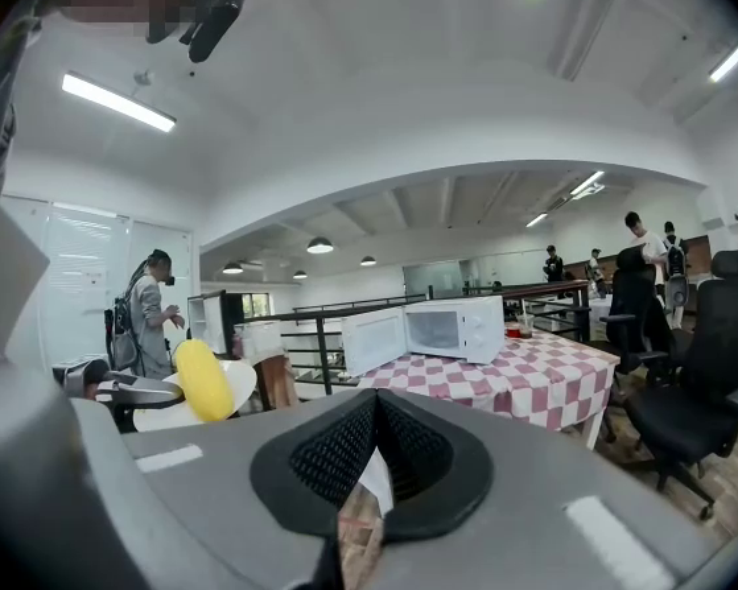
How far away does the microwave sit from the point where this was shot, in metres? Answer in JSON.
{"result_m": 0.83}
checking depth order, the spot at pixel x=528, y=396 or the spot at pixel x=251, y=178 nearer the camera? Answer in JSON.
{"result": "spot at pixel x=528, y=396"}
